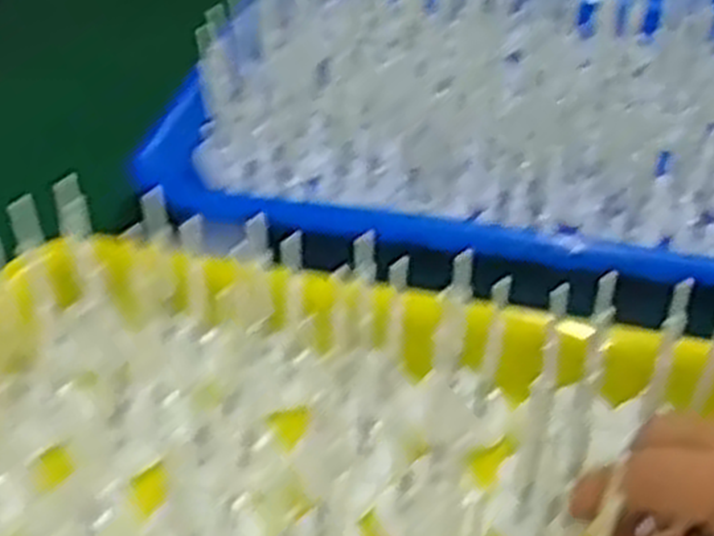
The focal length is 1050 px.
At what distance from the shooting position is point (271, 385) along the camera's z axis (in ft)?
1.303

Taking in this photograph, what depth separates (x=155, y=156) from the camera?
50.3 cm

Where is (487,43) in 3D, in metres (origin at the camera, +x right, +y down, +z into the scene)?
(0.070, -0.121, 0.557)

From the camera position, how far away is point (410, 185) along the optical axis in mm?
501

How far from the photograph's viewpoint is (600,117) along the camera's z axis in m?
0.526

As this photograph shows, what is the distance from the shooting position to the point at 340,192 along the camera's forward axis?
0.508 m

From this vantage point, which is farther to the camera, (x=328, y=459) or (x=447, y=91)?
(x=447, y=91)

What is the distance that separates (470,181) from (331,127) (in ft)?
0.246

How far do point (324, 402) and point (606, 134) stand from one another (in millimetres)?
227

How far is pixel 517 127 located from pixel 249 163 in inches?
5.27

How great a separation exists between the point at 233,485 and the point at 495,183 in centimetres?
20.3

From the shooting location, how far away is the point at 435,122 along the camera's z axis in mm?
540

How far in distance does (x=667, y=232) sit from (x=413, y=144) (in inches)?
5.36

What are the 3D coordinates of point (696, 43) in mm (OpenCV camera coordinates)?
(194, -128, 577)

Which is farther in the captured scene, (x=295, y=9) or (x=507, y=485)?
(x=295, y=9)

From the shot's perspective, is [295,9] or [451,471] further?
[295,9]

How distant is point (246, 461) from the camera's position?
0.374m

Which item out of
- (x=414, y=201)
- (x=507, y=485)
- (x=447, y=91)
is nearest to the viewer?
(x=507, y=485)

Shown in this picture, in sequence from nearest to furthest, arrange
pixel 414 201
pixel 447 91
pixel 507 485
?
1. pixel 507 485
2. pixel 414 201
3. pixel 447 91

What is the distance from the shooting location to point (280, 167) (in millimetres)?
500

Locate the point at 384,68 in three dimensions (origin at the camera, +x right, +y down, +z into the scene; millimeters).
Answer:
(15, -109, 569)

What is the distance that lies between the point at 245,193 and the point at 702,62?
0.896ft

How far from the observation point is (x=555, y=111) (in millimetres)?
526
